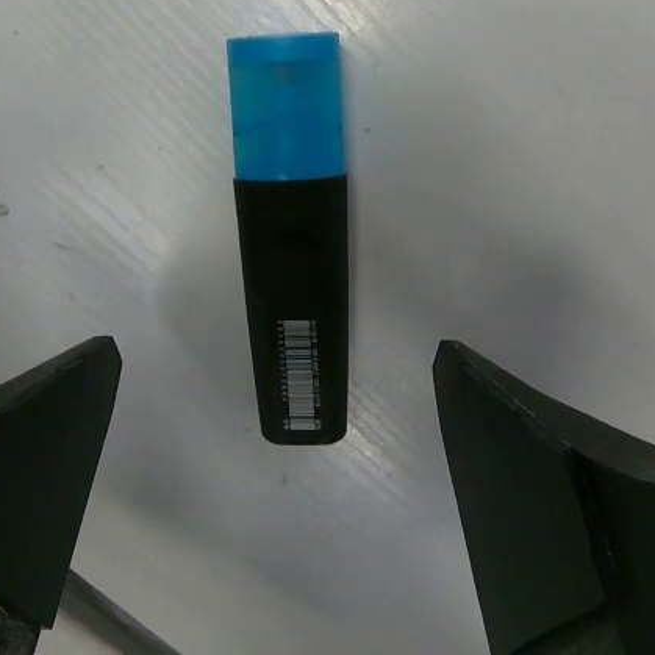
In gripper-forward terms, how far away is the highlighter from the tips? Report lengths in mm. No need to be exact. Reply in plain English. -> Roughly 25 mm.
Lateral offset, tool tip to the highlighter? Report lengths in mm. No need to be exact. Reply in plain English. -> Roughly 4 mm to the right for the highlighter.
